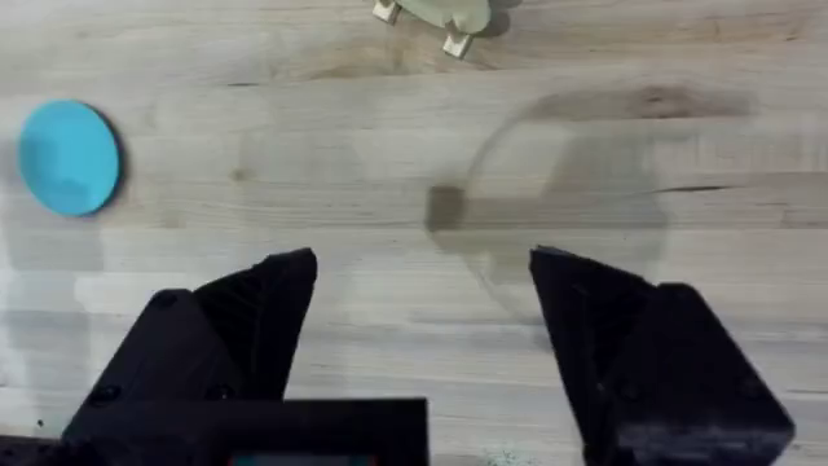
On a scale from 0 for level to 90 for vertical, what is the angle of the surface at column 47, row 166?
Around 2 degrees

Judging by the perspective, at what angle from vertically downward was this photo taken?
Around 13 degrees

